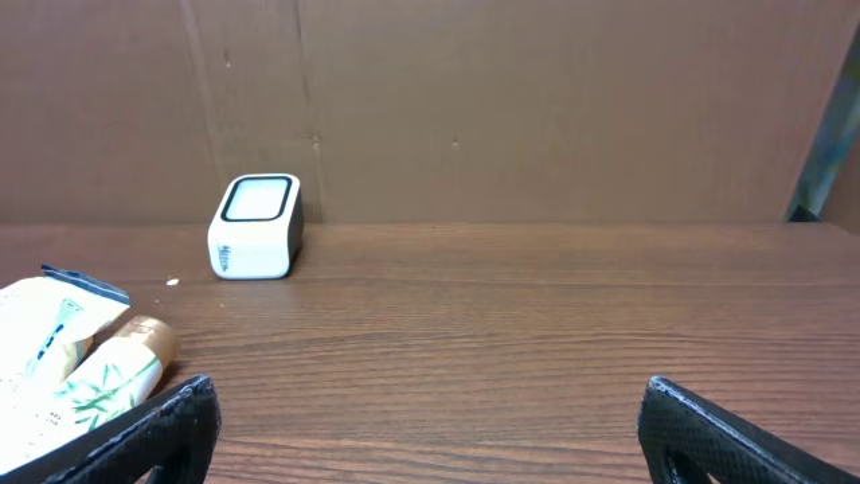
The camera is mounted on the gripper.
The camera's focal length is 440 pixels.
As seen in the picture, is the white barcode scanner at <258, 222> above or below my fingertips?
above
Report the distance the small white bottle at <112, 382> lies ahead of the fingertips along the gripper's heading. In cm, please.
16.4
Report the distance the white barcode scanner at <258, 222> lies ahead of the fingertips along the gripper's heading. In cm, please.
38.5
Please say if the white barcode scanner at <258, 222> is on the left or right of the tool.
left
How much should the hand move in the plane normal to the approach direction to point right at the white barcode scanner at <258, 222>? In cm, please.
left: 19.3, then down: 11.6
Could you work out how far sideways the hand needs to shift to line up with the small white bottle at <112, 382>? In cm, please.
left: 22.4
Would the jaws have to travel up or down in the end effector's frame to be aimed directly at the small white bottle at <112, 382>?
down
